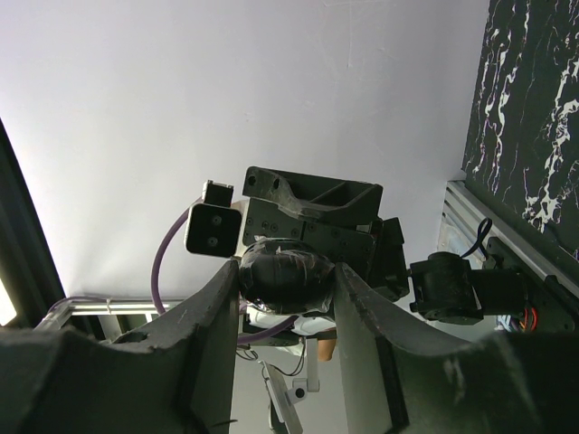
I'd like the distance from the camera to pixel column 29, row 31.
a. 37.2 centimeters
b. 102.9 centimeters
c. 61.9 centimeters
c

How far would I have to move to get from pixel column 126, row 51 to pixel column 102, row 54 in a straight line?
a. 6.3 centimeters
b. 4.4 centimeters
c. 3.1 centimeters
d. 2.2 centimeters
b

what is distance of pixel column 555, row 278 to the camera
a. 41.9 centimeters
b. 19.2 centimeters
a

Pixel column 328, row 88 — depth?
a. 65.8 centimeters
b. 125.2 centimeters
a

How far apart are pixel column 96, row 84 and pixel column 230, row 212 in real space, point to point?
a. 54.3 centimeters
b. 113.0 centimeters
a

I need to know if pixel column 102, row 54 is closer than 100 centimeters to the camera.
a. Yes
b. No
a

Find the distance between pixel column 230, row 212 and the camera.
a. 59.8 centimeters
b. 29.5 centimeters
b

